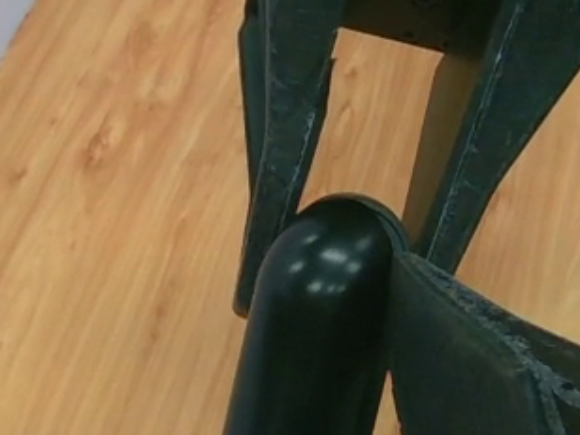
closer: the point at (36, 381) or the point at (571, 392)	the point at (571, 392)
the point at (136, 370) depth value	54.0 cm
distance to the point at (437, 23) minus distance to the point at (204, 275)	-36.7 cm
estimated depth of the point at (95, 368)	54.8 cm
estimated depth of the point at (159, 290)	56.6 cm
